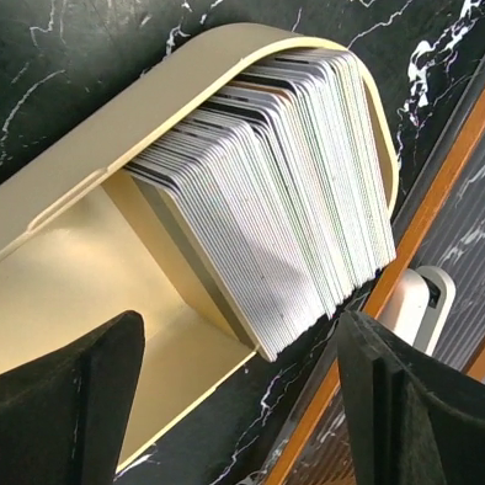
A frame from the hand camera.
Question: How far is the tan dish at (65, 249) from the end of the gripper fingers? Measure in mm.
Answer: Roughly 70 millimetres

